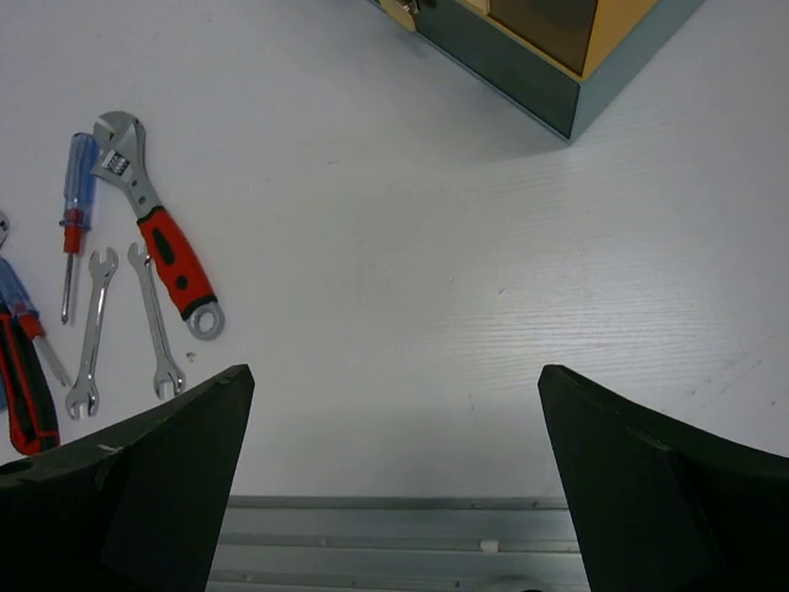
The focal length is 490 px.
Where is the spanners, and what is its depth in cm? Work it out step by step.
Location: (89, 336)
Edges: (79, 418), (108, 249)
Apparent span = sqrt((108 - 79)^2 + (418 - 249)^2) = 171 px
Real span: about 15.5 cm
Distance from the camera = focal length * real span / apparent span = 490 * 15.5 / 171 = 44.4 cm
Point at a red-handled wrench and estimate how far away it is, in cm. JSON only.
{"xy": [164, 242], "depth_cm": 41.9}
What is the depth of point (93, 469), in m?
0.07
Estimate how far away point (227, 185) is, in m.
0.43
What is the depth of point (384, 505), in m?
0.35
